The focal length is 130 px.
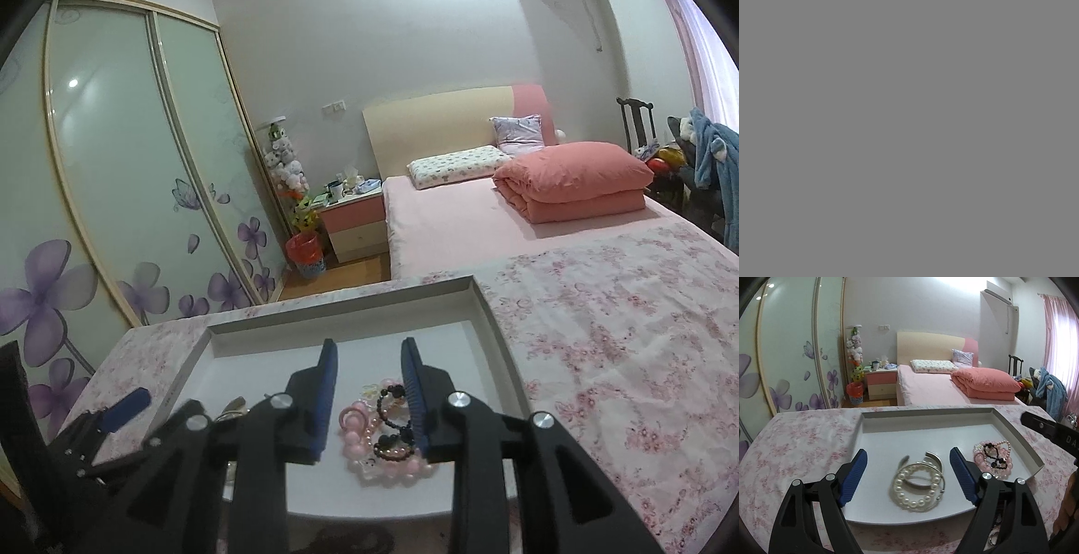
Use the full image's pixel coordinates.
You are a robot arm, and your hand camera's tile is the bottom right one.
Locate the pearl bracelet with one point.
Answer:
(917, 485)

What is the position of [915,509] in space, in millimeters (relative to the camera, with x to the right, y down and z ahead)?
(8, 116, 133)

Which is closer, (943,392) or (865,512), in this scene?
(865,512)

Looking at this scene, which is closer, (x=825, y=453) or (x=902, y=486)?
(x=902, y=486)

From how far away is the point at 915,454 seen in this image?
8.51 inches

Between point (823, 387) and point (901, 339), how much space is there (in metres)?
1.35

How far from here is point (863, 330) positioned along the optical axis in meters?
1.68

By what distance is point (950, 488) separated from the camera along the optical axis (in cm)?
15.9

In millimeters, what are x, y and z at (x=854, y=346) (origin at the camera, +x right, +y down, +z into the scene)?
(-799, -1020, 1642)

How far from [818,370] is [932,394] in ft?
4.06

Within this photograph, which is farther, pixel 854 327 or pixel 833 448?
pixel 854 327

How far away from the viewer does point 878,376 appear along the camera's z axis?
1812 mm

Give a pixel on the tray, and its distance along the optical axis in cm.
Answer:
(1015, 430), 21.8 cm

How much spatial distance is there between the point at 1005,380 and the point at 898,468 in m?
1.40

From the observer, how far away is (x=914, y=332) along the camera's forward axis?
1782 millimetres

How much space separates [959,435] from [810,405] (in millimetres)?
1336

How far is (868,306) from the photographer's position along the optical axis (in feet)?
4.83

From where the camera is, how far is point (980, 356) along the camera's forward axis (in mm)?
2111

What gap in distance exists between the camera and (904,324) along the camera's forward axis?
1729 mm
